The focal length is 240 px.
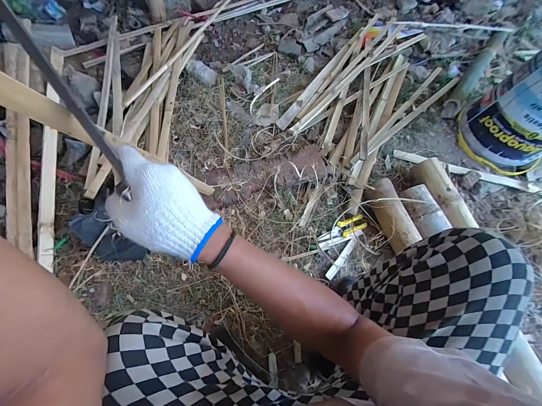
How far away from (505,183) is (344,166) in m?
0.66

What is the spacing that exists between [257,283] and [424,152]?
35.66 inches

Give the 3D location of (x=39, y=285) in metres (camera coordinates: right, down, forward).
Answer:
(-0.201, 0.072, 0.207)

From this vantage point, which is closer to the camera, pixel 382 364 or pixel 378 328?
pixel 382 364

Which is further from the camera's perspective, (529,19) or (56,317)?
(529,19)

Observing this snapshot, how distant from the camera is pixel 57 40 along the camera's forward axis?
3.149 feet

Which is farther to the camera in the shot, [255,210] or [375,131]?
[375,131]

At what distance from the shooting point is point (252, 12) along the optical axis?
45.46 inches

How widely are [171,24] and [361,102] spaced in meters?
0.86

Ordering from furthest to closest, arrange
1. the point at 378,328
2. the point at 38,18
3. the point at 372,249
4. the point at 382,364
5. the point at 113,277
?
the point at 38,18, the point at 372,249, the point at 113,277, the point at 378,328, the point at 382,364

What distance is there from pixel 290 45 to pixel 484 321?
116.7cm

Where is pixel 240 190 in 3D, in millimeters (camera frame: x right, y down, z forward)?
(-93, -38, 723)

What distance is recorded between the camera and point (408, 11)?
1.20 metres

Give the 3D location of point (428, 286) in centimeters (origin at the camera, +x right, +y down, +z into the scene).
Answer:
(23.9, 12.6, 35.9)

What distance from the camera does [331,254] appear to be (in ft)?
2.39

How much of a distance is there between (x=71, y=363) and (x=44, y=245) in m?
0.56

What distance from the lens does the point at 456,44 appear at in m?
1.09

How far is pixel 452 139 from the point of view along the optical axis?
2.997 feet

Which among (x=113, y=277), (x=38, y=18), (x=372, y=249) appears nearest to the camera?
(x=113, y=277)

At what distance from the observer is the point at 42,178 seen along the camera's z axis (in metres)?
0.66

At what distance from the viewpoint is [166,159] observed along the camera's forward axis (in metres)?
0.77

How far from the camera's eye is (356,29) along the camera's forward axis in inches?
43.96

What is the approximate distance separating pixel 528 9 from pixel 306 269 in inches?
67.59
